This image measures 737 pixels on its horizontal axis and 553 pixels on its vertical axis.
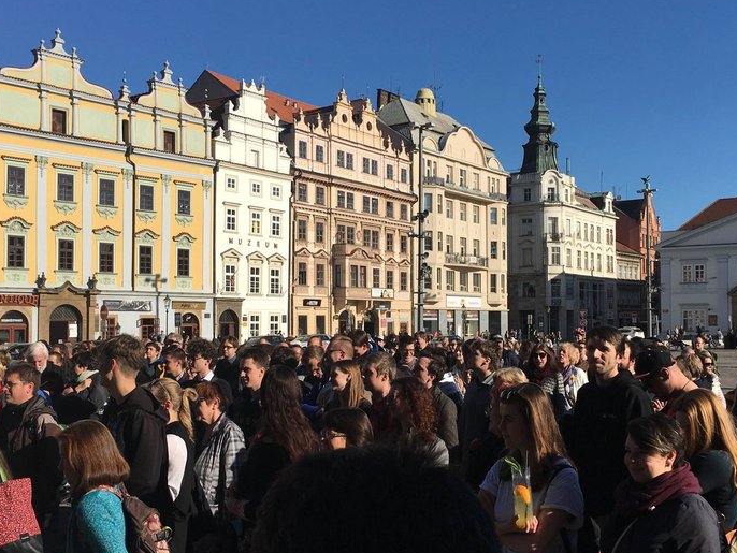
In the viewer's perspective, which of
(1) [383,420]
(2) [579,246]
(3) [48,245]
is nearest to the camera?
(1) [383,420]

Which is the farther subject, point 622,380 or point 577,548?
point 622,380

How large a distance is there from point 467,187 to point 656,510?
5954 centimetres

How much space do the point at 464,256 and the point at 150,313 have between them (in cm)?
2788

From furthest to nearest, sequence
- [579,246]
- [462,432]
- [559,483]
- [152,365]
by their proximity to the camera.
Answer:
1. [579,246]
2. [152,365]
3. [462,432]
4. [559,483]

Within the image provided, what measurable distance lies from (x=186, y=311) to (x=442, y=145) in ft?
86.4

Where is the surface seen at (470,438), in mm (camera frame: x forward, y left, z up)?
(7289, -943, -1509)

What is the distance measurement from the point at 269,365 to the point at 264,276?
132 ft

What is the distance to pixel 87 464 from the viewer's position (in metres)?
4.02

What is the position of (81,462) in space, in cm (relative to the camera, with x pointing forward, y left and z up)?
(402, 149, -96)

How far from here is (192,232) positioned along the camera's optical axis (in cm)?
4336

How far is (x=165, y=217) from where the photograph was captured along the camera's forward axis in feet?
139

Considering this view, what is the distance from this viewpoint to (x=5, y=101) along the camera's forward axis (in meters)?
36.2

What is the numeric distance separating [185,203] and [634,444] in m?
41.1

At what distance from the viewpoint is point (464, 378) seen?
1156cm

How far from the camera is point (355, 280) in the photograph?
170 ft

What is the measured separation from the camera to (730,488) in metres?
4.34

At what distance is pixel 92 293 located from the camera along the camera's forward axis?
125 feet

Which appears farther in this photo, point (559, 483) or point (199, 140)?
point (199, 140)

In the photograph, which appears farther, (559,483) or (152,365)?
(152,365)

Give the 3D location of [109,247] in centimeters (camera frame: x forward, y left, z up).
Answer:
(3984, 1322, 148)

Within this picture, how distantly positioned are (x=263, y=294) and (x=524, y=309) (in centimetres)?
3287

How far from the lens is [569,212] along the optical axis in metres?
73.8
